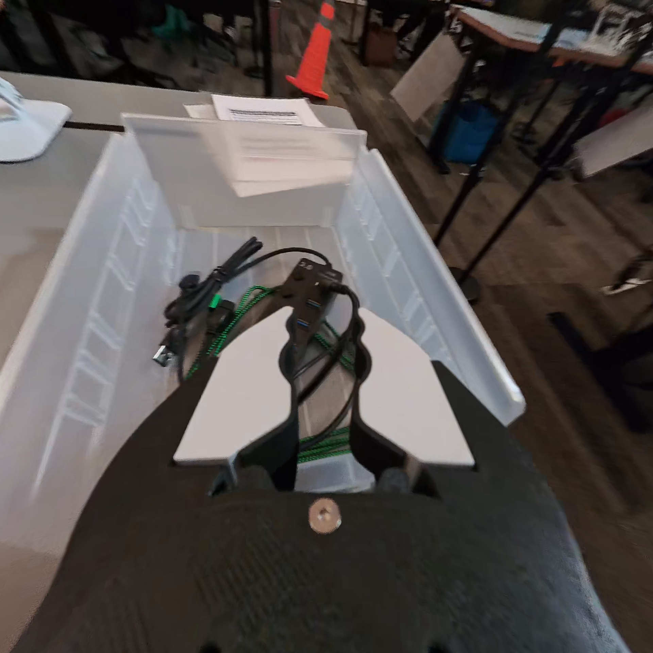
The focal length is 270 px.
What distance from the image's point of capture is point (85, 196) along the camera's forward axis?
165 mm

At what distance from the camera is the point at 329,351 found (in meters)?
0.23

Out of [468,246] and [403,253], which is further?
[468,246]

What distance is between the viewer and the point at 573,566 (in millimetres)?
48

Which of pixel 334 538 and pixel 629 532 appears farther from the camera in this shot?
pixel 629 532

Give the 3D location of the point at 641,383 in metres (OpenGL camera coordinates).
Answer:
(1.231, -0.221, -1.069)

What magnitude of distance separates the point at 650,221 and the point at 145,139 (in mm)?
3303

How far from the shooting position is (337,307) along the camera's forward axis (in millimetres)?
275

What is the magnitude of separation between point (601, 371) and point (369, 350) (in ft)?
5.17

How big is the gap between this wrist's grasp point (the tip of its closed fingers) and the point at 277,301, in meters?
0.10

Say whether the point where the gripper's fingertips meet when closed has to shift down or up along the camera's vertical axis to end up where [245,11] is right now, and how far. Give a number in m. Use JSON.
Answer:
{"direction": "up", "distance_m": 1.391}

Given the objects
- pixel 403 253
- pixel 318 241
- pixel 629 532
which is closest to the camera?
pixel 403 253

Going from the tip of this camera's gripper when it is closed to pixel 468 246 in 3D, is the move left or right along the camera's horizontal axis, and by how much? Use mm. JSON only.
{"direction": "right", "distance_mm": 826}

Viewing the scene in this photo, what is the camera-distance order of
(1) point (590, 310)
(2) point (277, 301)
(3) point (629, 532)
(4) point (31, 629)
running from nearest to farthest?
1. (4) point (31, 629)
2. (2) point (277, 301)
3. (3) point (629, 532)
4. (1) point (590, 310)

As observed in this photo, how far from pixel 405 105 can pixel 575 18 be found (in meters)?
1.51

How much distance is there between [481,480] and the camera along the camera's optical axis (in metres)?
0.06

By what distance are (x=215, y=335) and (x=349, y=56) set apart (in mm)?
4660

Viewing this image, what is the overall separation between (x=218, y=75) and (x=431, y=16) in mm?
2732

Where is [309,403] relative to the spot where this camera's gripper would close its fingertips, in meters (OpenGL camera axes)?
(-0.013, -0.068, -0.071)

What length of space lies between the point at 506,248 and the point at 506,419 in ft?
6.11

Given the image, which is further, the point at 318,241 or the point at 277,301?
the point at 318,241

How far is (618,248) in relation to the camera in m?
1.82

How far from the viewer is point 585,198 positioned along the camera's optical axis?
2161 millimetres

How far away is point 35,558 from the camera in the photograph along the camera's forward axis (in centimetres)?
14.8

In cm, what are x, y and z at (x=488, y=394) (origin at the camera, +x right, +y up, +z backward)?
(8.4, -3.5, -14.2)

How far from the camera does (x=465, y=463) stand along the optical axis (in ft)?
0.21

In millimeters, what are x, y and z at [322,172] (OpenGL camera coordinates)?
(-4, 163, -291)
